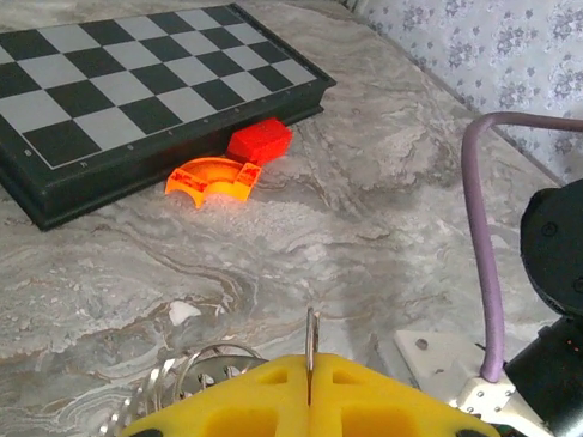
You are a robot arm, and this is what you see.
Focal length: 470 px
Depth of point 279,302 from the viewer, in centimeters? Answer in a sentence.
In camera coordinates, point 279,302 has a depth of 36.9 centimeters.
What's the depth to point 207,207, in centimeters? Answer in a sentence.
The camera sees point 207,207 at a depth of 40.7 centimeters.
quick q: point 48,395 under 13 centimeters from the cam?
Nope
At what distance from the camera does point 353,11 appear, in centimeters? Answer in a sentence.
Along the camera's viewing axis, point 353,11 is 91.4 centimeters out.
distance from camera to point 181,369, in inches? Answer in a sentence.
Point 181,369 appears at a camera distance of 11.6 inches.
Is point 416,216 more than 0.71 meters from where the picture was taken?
Nope
